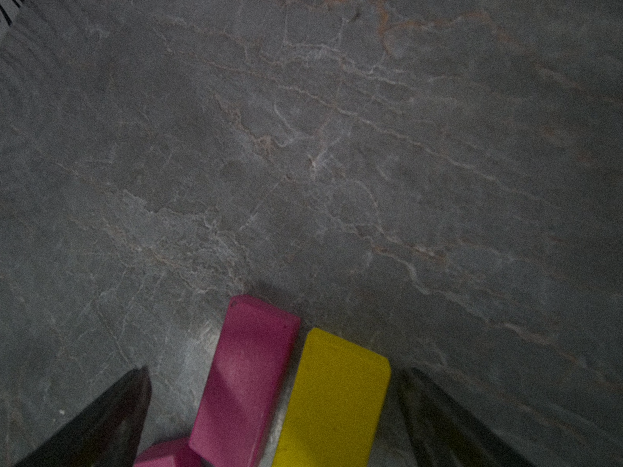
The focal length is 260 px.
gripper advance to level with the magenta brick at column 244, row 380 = 0.3 inches
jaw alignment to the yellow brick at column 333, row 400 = 0.8 inches to the right / 0.2 inches down
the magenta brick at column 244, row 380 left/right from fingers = 0.5 inches to the left
